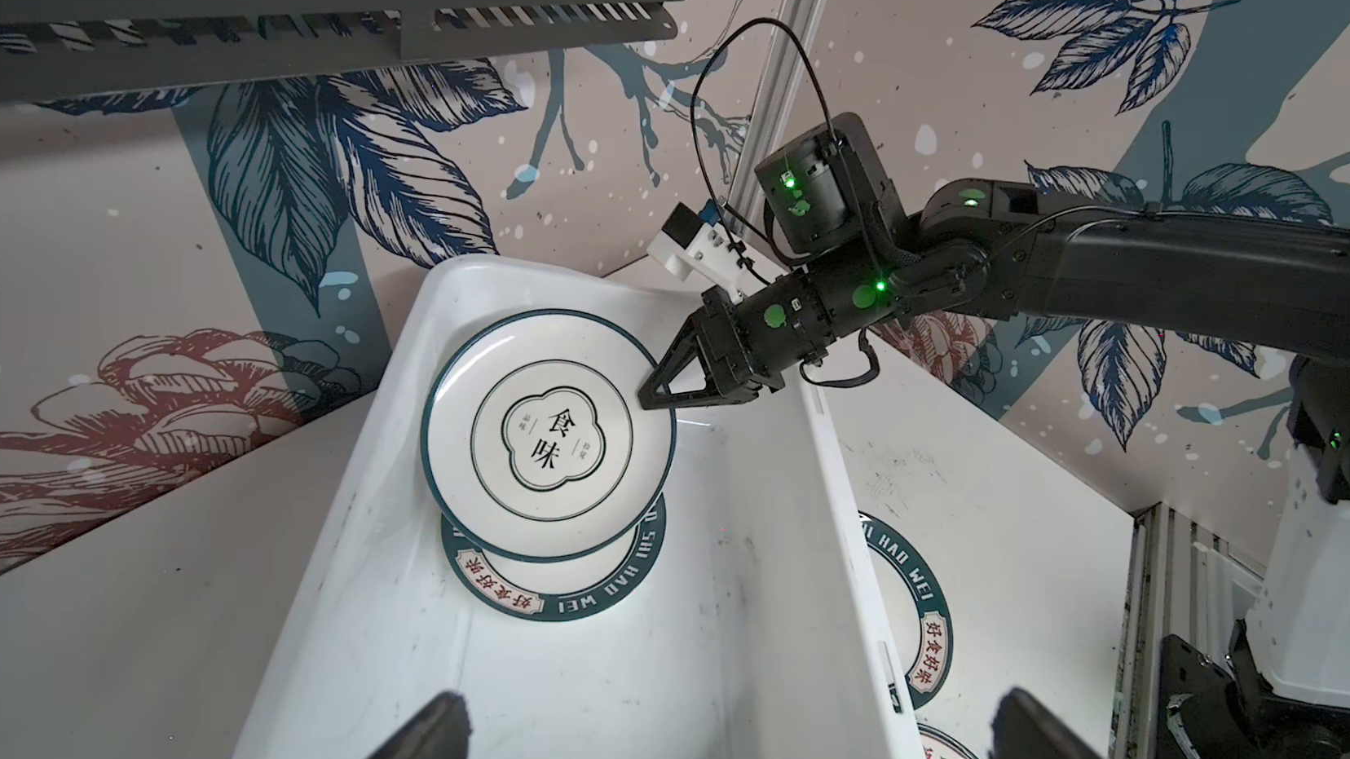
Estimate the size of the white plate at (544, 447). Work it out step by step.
Actual span ~ 18.2 cm
Opposite edges: (502, 321), (590, 553)
Span in pixels = sqrt((590 - 502)**2 + (553 - 321)**2) = 248 px
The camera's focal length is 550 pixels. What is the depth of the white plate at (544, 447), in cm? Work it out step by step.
Depth = focal length * actual span / span in pixels = 550 * 18.2 / 248 = 40.4 cm
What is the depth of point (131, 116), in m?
0.308
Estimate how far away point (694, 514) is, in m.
0.523
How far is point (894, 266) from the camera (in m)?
0.332
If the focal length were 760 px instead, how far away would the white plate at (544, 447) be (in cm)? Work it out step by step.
Depth = focal length * actual span / span in pixels = 760 * 18.2 / 248 = 55.8 cm
